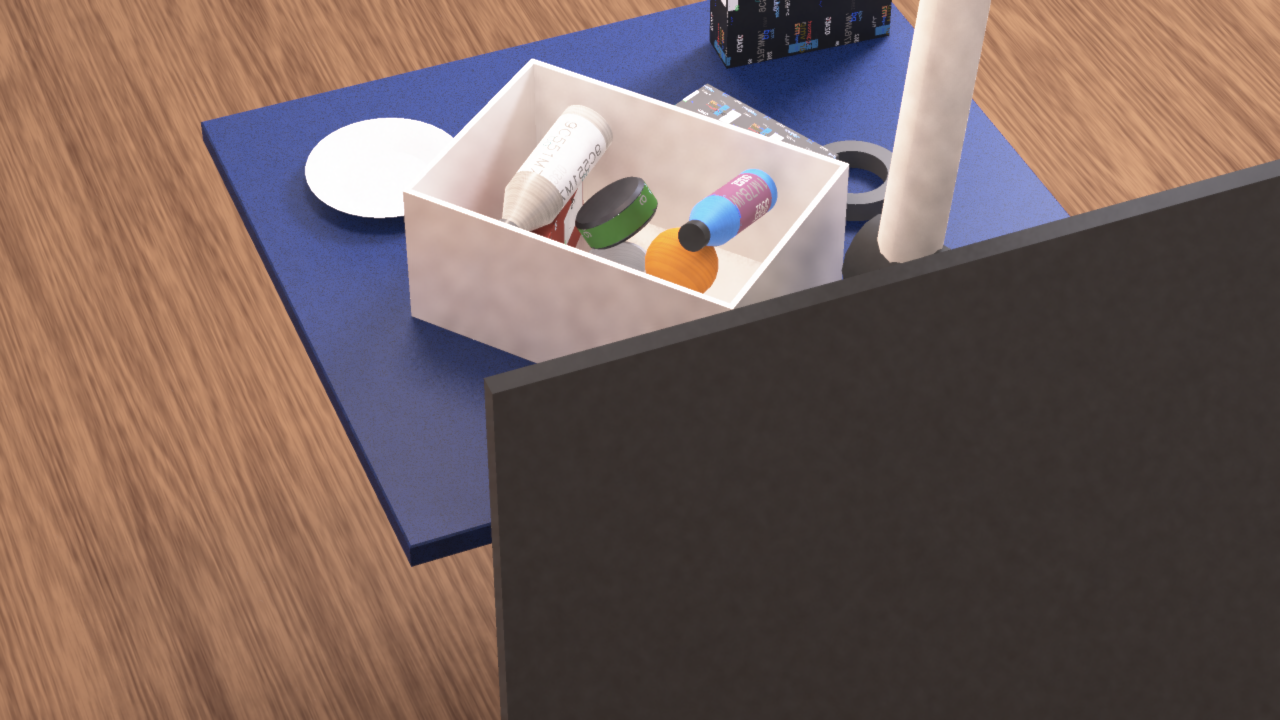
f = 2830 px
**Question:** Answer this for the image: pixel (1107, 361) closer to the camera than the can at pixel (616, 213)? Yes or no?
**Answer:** yes

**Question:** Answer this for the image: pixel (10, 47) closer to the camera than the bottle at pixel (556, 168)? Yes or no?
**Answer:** no

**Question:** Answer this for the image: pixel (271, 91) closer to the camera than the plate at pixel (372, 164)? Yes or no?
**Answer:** no

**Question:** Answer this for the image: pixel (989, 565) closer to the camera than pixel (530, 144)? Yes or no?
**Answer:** yes

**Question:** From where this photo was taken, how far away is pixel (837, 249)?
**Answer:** 2.98 m

